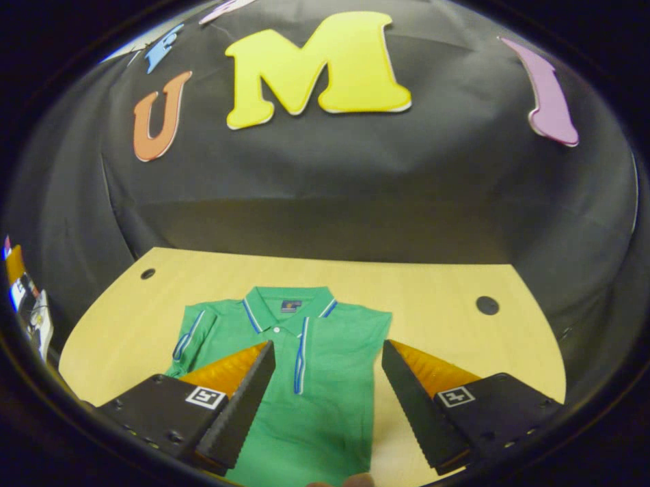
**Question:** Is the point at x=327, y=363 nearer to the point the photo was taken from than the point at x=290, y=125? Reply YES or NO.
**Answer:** YES.

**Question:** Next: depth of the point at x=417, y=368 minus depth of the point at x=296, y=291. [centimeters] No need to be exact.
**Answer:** -32

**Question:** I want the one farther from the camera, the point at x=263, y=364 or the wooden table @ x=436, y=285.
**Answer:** wooden table @ x=436, y=285

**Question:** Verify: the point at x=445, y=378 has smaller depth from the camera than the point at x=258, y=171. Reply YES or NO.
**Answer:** YES.

